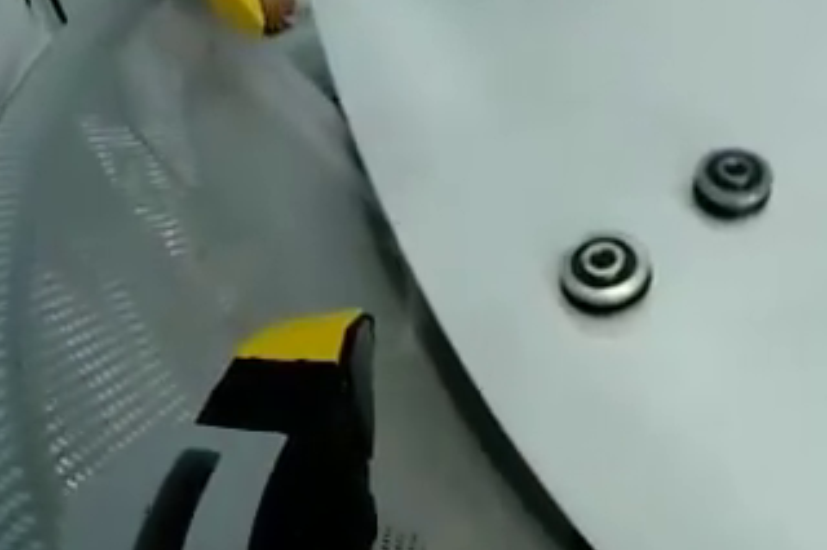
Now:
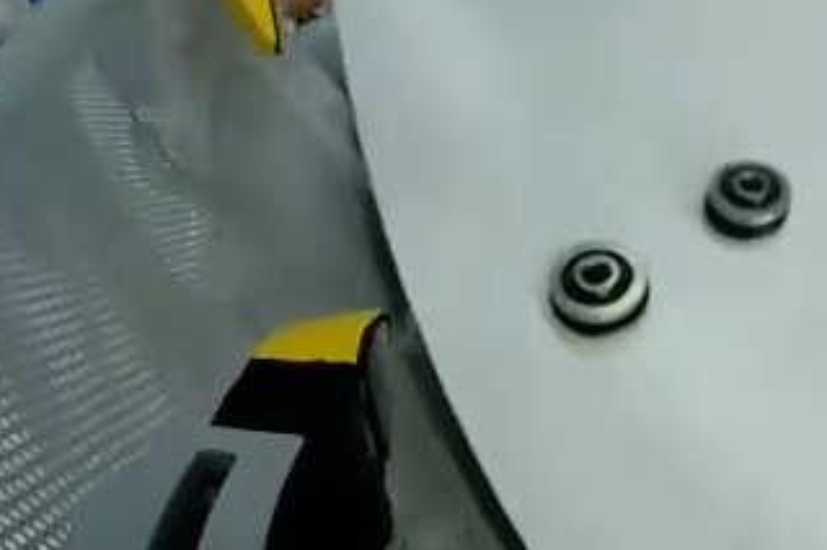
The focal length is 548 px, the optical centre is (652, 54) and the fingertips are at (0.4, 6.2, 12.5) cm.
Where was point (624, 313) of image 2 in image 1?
[629, 294]
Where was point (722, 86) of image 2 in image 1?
[698, 77]
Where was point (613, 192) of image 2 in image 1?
[600, 184]
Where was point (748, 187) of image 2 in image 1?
[732, 171]
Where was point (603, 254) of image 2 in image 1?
[607, 241]
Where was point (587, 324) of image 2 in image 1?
[597, 305]
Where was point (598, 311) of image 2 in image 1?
[605, 293]
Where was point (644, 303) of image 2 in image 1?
[648, 285]
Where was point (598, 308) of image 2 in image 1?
[605, 291]
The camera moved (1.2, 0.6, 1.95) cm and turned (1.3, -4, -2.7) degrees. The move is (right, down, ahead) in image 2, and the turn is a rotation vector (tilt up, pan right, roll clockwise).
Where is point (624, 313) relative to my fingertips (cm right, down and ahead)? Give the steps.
Same point in image 1: (629, 294)
Lens distortion: large, but it mostly cancels out here
With the camera's turn undone = (629, 294) rotated by (-1.3, 4, 2.7) degrees = (656, 308)
Disparity in x = 656 - 624 = 32 px
Pixels from centre = 656 - 652 = 4 px
Depth = (focal length * move right - pixels from centre * move ahead) / disparity = (548 * 1.2 - 4 * 1.95) / 32 = (657.6 - 7.8) / 32 = 649.8 / 32 = 20.3 cm
Right of the camera: about -1.1 cm
Down from the camera: about 10.4 cm
From the fingertips = (right, down, depth) - fingertips = (-1.1, 10.4, 20.3) - (0.4, 6.2, 12.5) = (-1.5, 4.2, 7.8) cm
Would closing now pinch that exact spot? no
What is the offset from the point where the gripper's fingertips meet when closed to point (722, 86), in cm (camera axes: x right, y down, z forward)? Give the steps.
Same point in image 1: (698, 77)
Lens distortion: small
With the camera's turn undone = (698, 77) rotated by (-1.3, 4, 2.7) degrees = (735, 93)
Disparity in x = 735 - 722 = 13 px
Pixels from centre = 735 - 652 = 83 px
Depth = (focal length * move right - pixels from centre * move ahead) / disparity = (548 * 1.2 - 83 * 1.95) / 13 = (657.6 - 161.85) / 13 = 495.75 / 13 = 38.1 cm
Right of the camera = (x - centre x) * depth / focal length = (722 - 652) * 38.1 / 548 = 4.9 cm
Down from the camera = (y - centre y) * depth / focal length = (86 - 54) * 38.1 / 548 = 2.2 cm
From the fingertips = (right, down, depth) - fingertips = (4.9, 2.2, 38.1) - (0.4, 6.2, 12.5) = (4.5, -4.0, 25.6) cm
Would closing now pinch that exact spot? no
